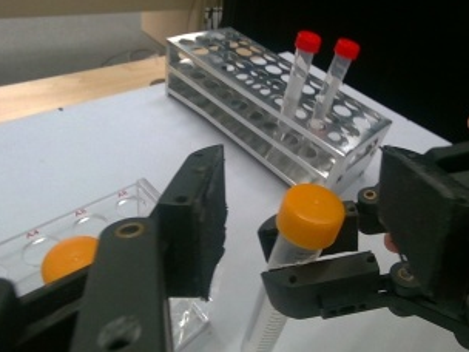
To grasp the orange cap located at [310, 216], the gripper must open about 2 centimetres.
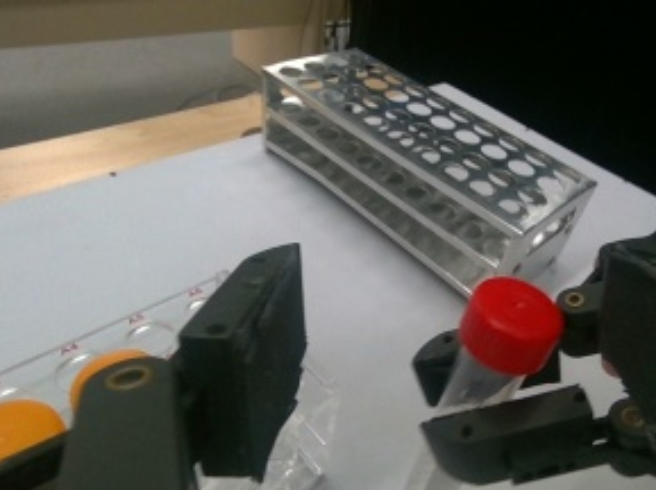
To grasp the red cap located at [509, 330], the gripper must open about 2 centimetres.
